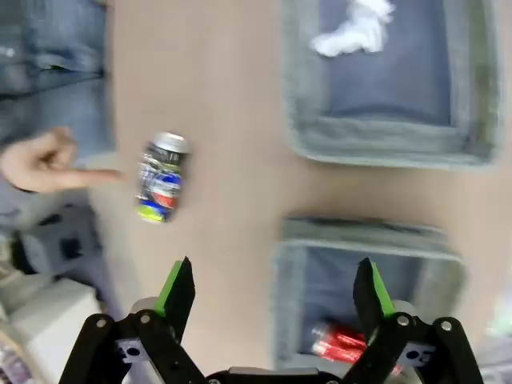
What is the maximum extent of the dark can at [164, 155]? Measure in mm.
120
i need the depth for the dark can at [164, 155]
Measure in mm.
339
